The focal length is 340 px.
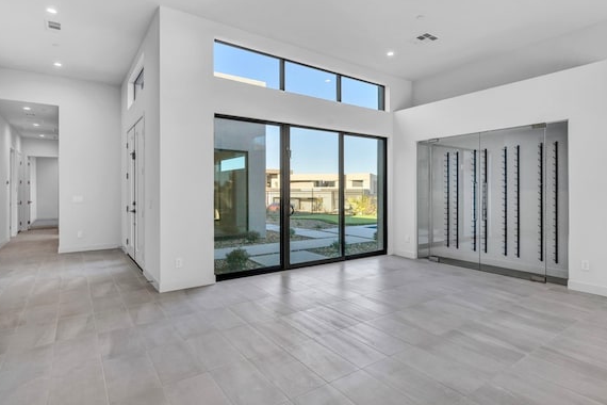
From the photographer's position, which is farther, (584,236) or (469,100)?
(469,100)

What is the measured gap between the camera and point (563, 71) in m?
4.53

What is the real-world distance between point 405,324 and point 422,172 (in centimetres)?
393

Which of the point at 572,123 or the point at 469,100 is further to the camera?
the point at 469,100

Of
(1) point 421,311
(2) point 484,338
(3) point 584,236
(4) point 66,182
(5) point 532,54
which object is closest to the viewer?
(2) point 484,338

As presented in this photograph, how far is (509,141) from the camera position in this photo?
5373 millimetres

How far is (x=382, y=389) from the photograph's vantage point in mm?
2234

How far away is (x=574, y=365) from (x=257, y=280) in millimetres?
3587

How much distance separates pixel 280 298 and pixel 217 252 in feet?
4.45

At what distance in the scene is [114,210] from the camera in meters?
7.62

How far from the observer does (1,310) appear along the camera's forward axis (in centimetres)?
373

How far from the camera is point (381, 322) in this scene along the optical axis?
335 centimetres

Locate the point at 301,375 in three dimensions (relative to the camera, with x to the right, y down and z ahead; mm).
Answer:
(-10, 1202, 2408)

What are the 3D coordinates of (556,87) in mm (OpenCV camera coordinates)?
(3447, -1561, 4611)

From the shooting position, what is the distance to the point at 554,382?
2.30 meters

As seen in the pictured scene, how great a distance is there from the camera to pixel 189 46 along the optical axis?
4.53 m

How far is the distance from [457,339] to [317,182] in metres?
3.49

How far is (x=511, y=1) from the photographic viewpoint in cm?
419

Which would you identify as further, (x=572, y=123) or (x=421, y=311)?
(x=572, y=123)

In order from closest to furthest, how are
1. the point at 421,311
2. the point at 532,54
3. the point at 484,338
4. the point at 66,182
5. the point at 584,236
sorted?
the point at 484,338 < the point at 421,311 < the point at 584,236 < the point at 532,54 < the point at 66,182

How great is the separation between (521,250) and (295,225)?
11.7 feet

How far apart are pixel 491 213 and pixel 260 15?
4.69 metres

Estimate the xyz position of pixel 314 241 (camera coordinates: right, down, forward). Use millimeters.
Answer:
(196, 668, 5935)
